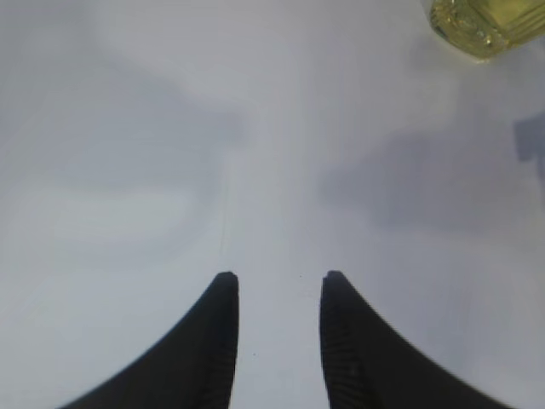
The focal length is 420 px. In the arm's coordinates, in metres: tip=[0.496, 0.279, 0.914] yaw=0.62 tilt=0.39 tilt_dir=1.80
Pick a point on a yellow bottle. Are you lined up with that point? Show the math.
Yellow bottle: at (483, 27)
Going straight down, the gripper lands at: (241, 236)
Offset right in the image ≈ 0.154 m
Offset up in the image ≈ 0.135 m
Image right, in the arm's axes = (cos(yaw), sin(yaw)) = (cos(0.62), sin(0.62)) = (0.814, 0.581)
Image up, in the arm's axes = (-sin(yaw), cos(yaw)) = (-0.581, 0.814)
Move = offset right × image right + offset up × image up = 0.154 × (0.814, 0.581) + 0.135 × (-0.581, 0.814) = (0.047, 0.199) m
New position = tip + move = (0.496, 0.279) + (0.047, 0.199) = (0.543, 0.478) m
Distance to move = √(0.047² + 0.199²) = 0.204 m
Lined up (within 0.02 m)? 0.204 ≥ 0.02, so no
